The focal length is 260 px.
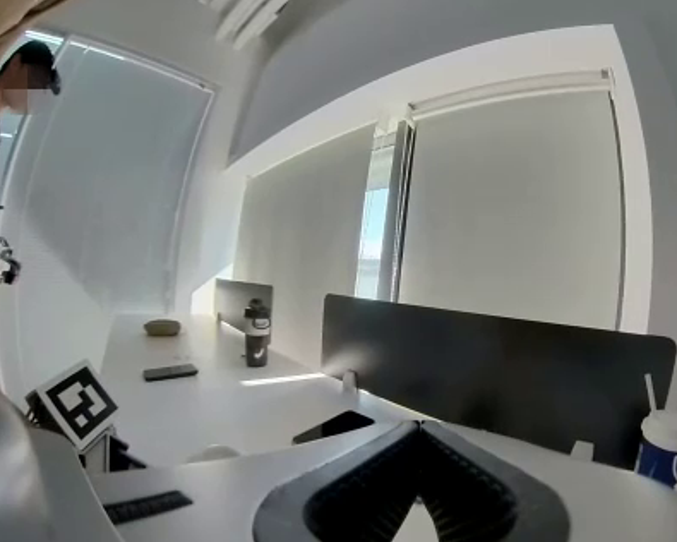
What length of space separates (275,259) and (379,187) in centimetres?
71.0

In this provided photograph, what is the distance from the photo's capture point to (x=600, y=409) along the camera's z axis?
0.23 m

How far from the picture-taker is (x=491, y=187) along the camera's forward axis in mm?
679

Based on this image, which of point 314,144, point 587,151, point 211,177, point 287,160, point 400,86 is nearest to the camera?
point 587,151

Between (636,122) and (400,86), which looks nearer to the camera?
(636,122)

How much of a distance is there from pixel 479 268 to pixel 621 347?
476 millimetres

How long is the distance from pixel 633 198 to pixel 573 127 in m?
0.30

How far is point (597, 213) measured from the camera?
446mm

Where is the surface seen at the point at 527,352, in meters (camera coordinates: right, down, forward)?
(0.312, 0.140, 0.345)

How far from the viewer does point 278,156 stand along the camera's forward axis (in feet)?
5.10

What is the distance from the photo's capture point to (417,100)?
0.88 metres

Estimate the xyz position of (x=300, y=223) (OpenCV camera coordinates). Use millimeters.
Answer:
(-187, -229, 1303)

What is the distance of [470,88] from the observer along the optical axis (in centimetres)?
73.2

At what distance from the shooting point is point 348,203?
1.06 meters

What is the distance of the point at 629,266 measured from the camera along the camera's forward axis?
1.177 feet

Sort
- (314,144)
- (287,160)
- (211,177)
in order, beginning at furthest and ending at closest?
(211,177) → (287,160) → (314,144)

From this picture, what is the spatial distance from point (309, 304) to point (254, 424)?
2.339 ft

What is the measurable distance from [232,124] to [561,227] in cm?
218.5

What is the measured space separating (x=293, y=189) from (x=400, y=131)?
645mm

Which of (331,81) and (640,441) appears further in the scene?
(331,81)

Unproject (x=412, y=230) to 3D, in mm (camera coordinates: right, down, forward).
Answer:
(253, -145, 882)

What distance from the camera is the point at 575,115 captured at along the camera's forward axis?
0.49 meters

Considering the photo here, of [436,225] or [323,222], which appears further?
[323,222]
